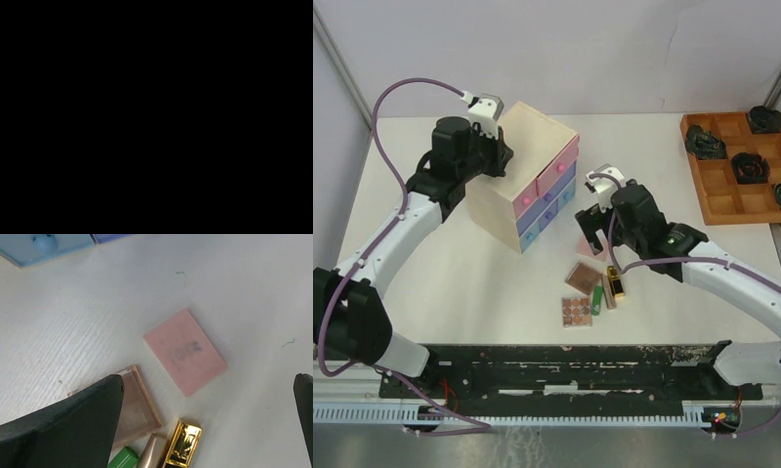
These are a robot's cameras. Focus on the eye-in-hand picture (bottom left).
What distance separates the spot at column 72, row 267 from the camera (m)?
0.316m
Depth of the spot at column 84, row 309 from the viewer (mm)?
313mm
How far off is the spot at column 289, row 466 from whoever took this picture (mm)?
293mm
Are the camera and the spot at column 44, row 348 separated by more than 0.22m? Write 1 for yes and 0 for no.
1
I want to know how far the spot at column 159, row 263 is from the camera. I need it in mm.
313mm
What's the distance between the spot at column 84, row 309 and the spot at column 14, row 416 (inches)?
4.7in
